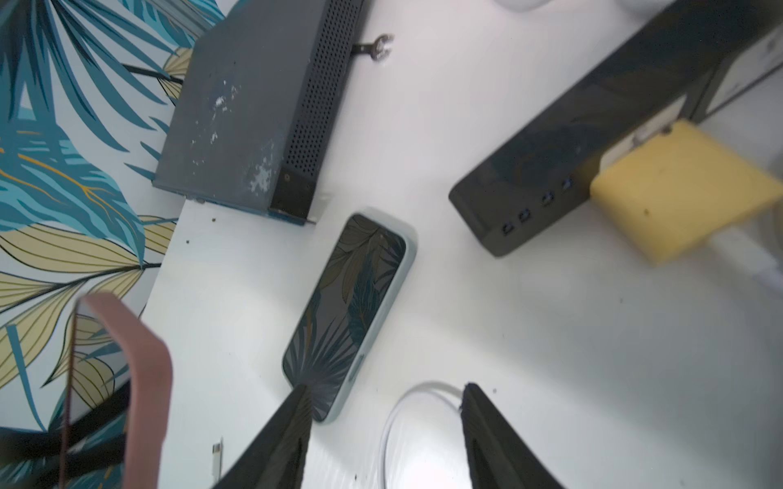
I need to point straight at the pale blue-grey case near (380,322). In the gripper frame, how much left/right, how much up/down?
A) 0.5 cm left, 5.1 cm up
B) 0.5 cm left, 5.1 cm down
B
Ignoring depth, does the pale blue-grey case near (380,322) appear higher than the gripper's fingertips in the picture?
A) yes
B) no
A
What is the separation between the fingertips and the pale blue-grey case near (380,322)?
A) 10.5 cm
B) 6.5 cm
A
